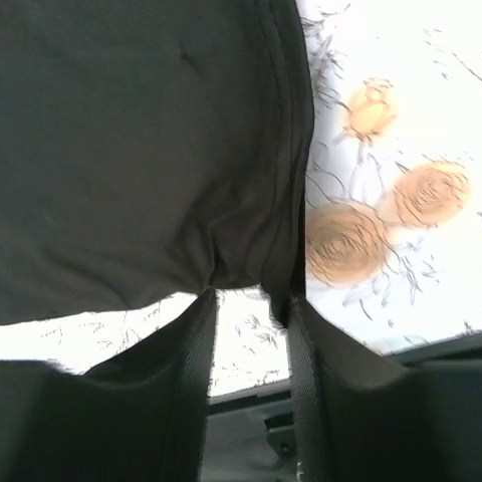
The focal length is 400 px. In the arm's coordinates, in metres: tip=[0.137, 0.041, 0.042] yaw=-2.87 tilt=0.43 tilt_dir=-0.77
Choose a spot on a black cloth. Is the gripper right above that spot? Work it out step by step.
Black cloth: pixel (121, 141)
Where the gripper would land: (265, 260)
Offset right in the image ≈ -0.061 m
Offset up in the image ≈ 0.048 m
Image right, in the arm's axes = (cos(yaw), sin(yaw)) = (cos(-2.87), sin(-2.87)) = (-0.963, -0.268)
Image up, in the arm's axes = (-sin(yaw), cos(yaw)) = (0.268, -0.963)
Move = offset right * image right + offset up * image up = -0.061 * (-0.963, -0.268) + 0.048 * (0.268, -0.963) = (0.072, -0.030) m
Goal = tip + move = (0.137, 0.041) + (0.072, -0.030) = (0.209, 0.011) m
Distance to move = sqrt(0.072^2 + (-0.030)^2) = 0.078 m
Lined up (within 0.02 m)? 0.078 >= 0.02, so no
